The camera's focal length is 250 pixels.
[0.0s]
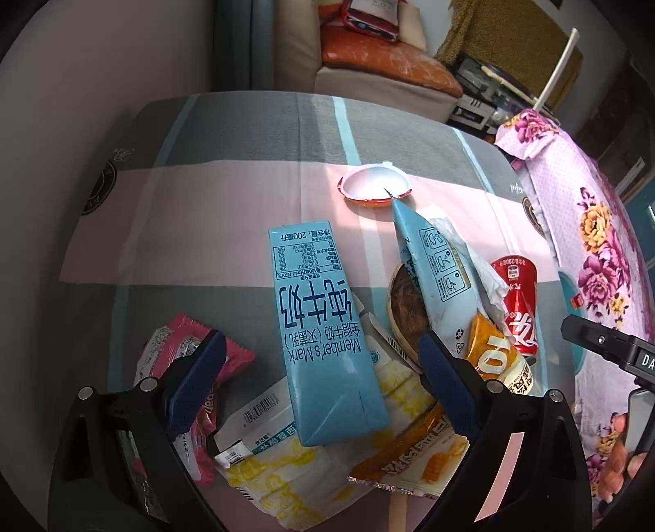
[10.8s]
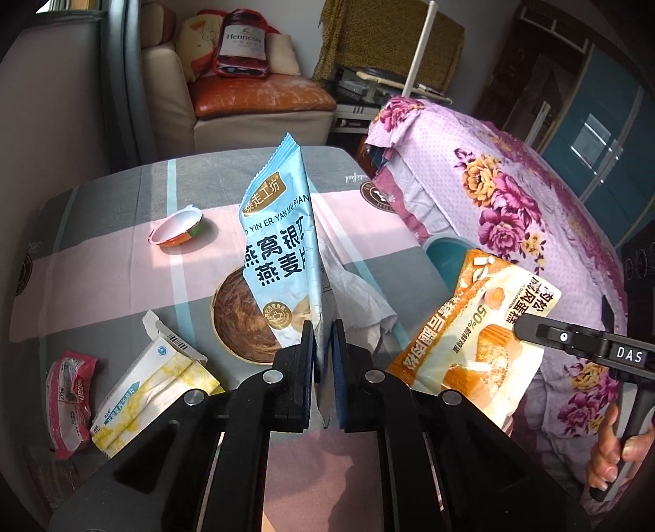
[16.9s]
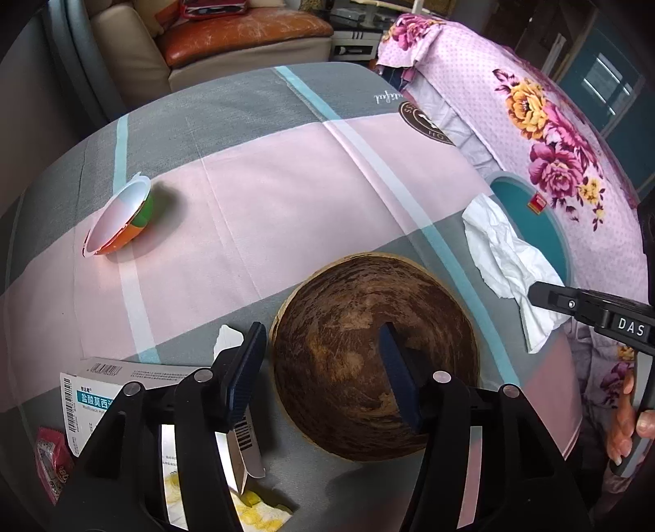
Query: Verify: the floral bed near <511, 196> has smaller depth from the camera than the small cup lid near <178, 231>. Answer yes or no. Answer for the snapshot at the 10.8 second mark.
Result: no
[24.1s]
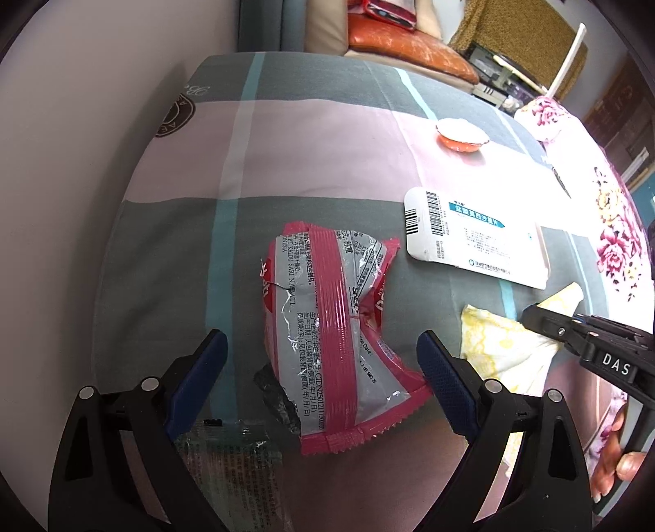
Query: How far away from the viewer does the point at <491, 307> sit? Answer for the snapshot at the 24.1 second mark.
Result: 15.7 cm
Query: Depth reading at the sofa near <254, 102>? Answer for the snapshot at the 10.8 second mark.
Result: 82.8 cm
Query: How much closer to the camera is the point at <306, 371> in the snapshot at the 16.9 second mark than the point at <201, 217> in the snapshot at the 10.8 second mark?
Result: 14.1 cm
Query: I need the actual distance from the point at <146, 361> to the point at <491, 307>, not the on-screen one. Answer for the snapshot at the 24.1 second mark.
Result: 23.2 cm
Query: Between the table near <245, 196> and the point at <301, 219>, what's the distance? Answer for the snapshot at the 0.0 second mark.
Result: 5.5 cm
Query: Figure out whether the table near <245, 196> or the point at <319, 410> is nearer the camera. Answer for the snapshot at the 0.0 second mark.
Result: the point at <319, 410>
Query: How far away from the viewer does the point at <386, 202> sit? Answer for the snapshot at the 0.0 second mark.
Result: 20.4 cm
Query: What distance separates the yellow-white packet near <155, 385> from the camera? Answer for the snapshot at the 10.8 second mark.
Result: 15.2 cm
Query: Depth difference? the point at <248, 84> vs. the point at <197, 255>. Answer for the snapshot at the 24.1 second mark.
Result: 8.1 cm
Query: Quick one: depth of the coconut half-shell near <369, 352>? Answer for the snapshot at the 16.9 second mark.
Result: 13.2 cm
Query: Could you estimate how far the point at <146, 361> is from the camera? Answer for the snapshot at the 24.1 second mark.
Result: 10.9 cm
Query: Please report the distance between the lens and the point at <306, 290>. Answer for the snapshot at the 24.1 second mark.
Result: 11.0 cm
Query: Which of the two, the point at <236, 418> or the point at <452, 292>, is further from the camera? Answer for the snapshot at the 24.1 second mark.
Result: the point at <452, 292>
